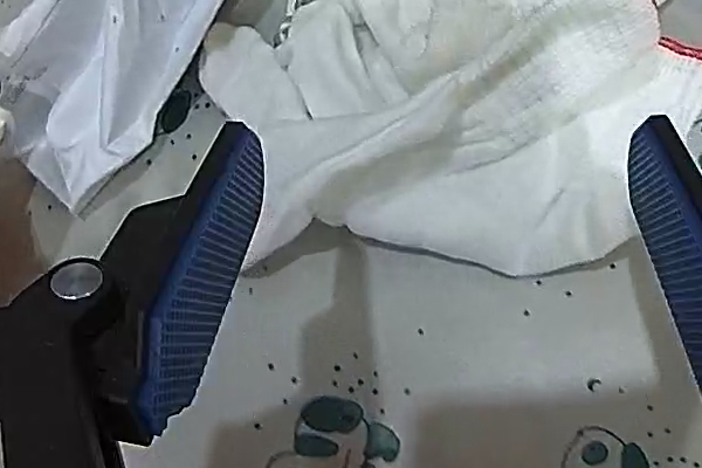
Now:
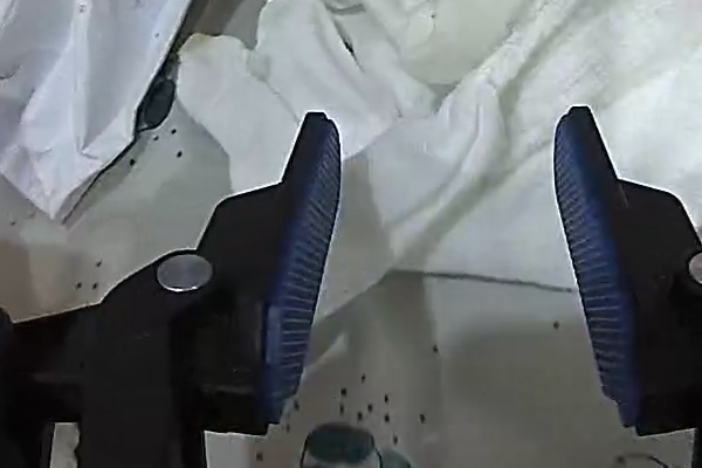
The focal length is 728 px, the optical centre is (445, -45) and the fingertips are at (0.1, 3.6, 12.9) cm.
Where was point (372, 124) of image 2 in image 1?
[368, 126]
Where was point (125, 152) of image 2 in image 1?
[144, 152]
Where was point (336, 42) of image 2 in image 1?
[351, 51]
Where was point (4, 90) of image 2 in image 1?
[31, 89]
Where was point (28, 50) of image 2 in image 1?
[59, 54]
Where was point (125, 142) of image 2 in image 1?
[144, 143]
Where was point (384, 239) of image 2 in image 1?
[371, 232]
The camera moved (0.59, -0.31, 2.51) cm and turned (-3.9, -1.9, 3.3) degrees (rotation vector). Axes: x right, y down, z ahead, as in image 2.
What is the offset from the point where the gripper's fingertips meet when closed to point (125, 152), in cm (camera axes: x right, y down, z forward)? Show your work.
In image 1: (144, 152)
Lens distortion: large, but it has little effect on this depth
Corrected for the turn = (144, 152) rotated by (3.9, 1.9, -3.3) degrees = (187, 113)
Shift in x = 187 - 125 = 62 px
Pixels from centre = 187 - 445 = -258 px
Depth = (focal length × move right - pixels from centre × move ahead) / shift = (728 × 0.59 - (-258) × 2.51) / 62 = (429.52 - (-647.58)) / 62 = 1077.1 / 62 = 17.4 cm
Right of the camera ≈ -8.5 cm
Down from the camera ≈ 5.2 cm
From the fingertips = (right, down, depth) - fingertips = (-8.5, 5.2, 17.4) - (0.1, 3.6, 12.9) = (-8.6, 1.6, 4.5) cm
Is that point where the fingertips would close? no
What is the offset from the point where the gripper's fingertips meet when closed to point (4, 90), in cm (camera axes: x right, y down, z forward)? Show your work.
In image 1: (31, 89)
Lens distortion: too large to triangulate
Depth ≈ 16.5 cm
Right of the camera ≈ -11.7 cm
Down from the camera ≈ 3.6 cm
From the fingertips = (right, down, depth) - fingertips = (-11.7, 3.6, 16.5) - (0.1, 3.6, 12.9) = (-11.8, 0.0, 3.6) cm
Is that point where the fingertips would close? no
